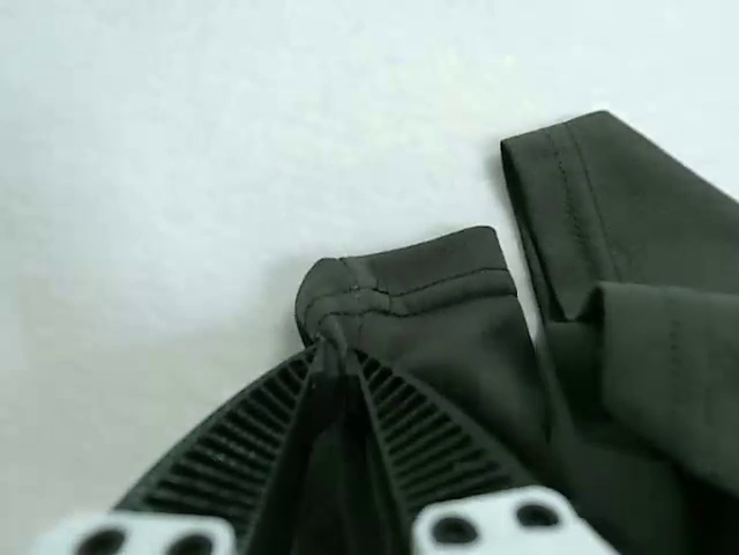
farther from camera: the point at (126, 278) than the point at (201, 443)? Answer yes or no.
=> yes
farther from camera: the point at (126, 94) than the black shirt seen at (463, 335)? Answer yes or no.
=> yes
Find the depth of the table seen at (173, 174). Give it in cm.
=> 16.4 cm
